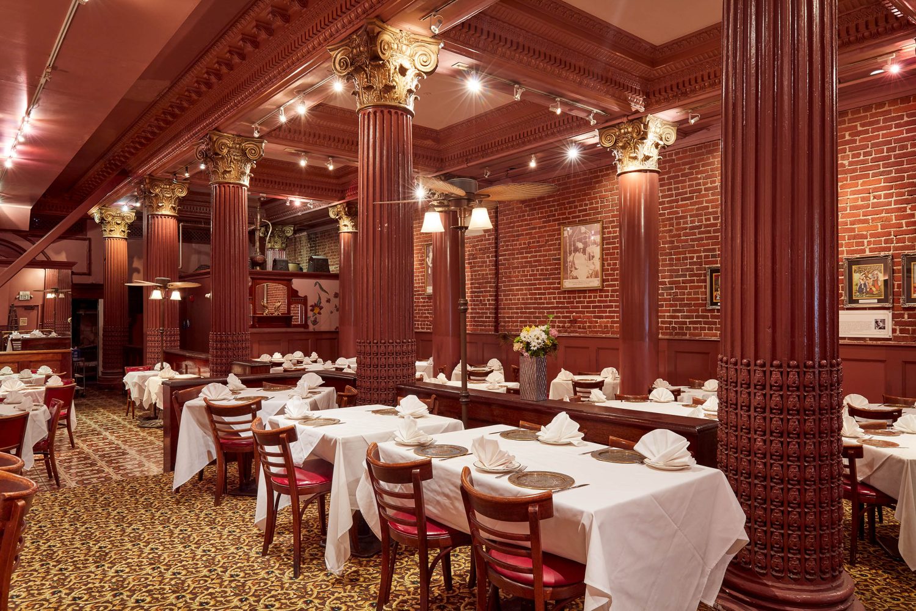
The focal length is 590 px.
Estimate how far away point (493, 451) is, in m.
2.789
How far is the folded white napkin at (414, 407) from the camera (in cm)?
429.3
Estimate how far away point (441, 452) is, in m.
3.164
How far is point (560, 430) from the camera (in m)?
3.379
